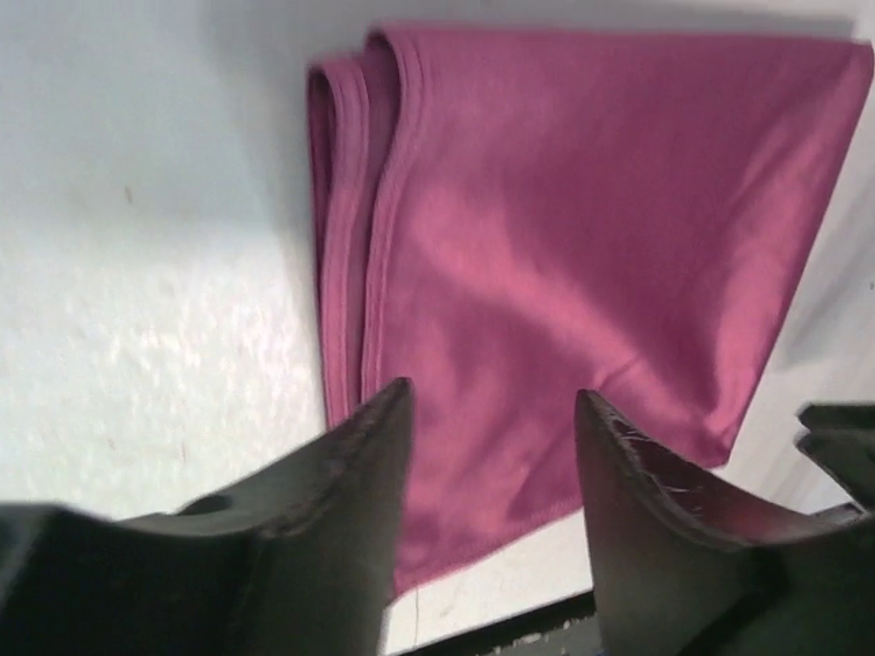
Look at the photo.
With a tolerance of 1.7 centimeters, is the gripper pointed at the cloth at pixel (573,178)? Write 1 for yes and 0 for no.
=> 0
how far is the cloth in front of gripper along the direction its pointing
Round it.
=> Still 9 centimeters.
